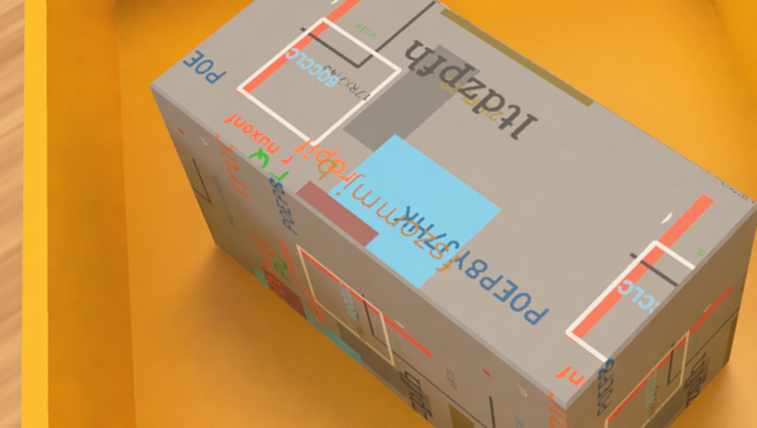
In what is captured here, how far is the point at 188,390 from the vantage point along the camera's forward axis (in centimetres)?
35.7

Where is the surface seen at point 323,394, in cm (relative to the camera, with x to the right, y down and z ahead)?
(-1.5, 4.8, 35.1)

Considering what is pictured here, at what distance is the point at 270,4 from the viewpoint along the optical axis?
33.2 cm

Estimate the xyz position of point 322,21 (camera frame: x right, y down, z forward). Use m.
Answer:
(-0.014, -0.048, 0.327)

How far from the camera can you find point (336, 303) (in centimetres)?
33.1

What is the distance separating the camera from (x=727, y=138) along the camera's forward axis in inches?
15.02

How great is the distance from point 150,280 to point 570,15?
0.509 ft

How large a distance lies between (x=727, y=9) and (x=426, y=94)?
131 millimetres

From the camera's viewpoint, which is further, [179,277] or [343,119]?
[179,277]

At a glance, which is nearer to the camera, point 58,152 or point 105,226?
point 58,152

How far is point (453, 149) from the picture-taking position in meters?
0.300

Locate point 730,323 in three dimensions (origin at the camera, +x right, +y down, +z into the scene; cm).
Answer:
(8.6, 2.7, 32.0)

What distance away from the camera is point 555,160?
29.4 centimetres

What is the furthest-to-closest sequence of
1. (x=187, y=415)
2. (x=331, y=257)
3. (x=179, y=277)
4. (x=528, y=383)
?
(x=179, y=277) > (x=187, y=415) > (x=331, y=257) > (x=528, y=383)

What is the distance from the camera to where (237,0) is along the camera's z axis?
43.7 cm

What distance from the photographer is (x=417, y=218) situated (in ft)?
0.952

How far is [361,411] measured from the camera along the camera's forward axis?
0.347 metres

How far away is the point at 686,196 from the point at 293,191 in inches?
3.43

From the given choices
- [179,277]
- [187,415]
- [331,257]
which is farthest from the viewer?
[179,277]

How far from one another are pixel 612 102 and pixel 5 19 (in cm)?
20.8

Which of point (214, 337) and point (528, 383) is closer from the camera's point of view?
point (528, 383)

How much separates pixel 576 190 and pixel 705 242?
0.030 meters

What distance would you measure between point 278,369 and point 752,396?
12.4 centimetres
